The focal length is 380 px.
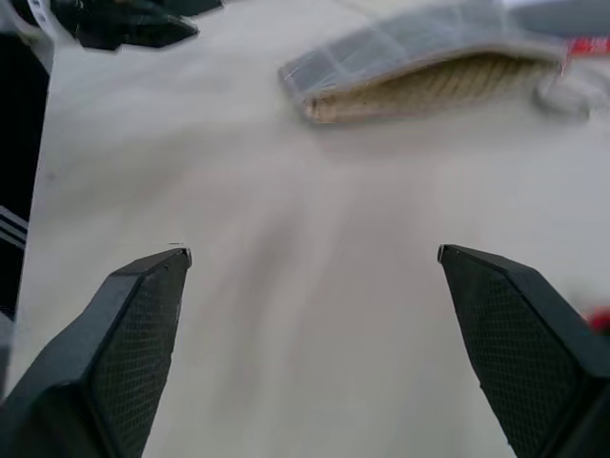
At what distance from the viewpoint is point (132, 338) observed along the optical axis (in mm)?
66

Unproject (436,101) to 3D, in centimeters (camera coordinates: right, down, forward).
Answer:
(9.4, -8.7, 26.0)

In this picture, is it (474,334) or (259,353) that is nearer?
(474,334)

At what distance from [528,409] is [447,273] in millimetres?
41

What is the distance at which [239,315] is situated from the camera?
18.0 cm

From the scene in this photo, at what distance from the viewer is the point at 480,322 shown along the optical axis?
0.268 feet

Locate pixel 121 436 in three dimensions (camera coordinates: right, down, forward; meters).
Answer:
(-0.030, 0.035, 0.062)

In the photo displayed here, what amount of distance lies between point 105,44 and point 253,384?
0.811 feet

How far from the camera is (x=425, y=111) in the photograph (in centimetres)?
25.8

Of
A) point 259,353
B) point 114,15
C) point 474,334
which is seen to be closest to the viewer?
point 474,334

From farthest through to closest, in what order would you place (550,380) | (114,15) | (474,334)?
(114,15) > (474,334) > (550,380)

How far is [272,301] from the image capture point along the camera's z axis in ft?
0.601

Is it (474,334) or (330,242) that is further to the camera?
(330,242)

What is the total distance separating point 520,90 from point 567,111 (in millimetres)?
33

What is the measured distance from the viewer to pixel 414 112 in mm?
258

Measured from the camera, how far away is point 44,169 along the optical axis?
296mm

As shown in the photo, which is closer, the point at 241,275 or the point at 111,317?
the point at 111,317

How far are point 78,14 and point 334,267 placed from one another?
236 millimetres

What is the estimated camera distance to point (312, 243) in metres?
0.205

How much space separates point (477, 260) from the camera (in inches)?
3.34

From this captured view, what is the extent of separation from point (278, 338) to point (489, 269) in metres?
0.110

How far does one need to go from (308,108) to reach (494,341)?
0.760 feet

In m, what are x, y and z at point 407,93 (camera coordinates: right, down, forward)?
(0.075, -0.094, 0.263)
